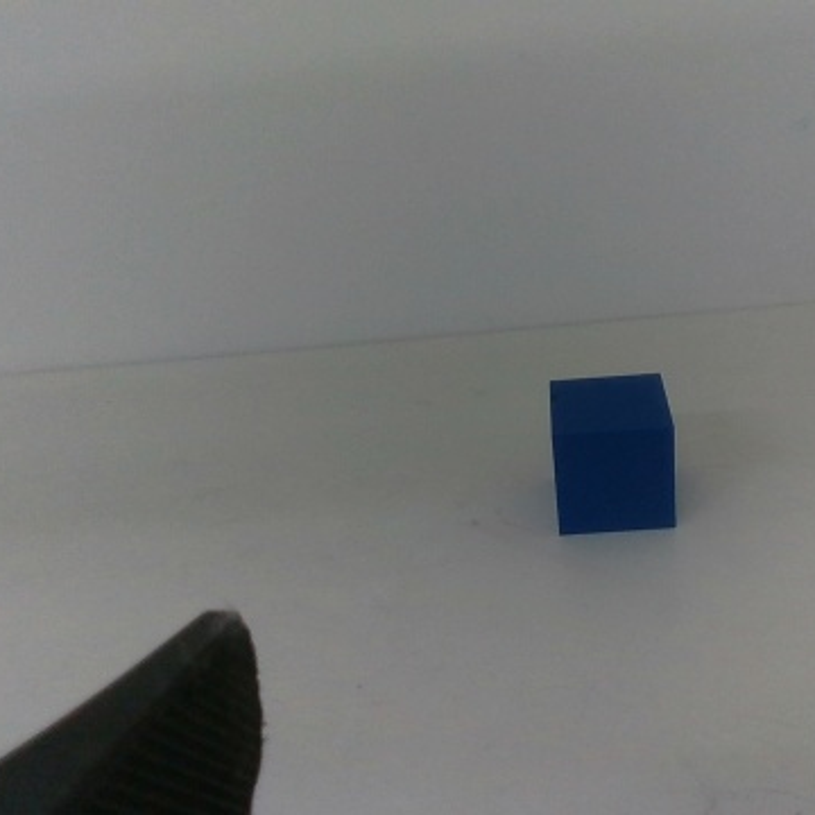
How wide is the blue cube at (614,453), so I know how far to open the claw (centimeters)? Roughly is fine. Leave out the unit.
5
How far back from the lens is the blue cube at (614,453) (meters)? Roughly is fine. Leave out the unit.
0.43
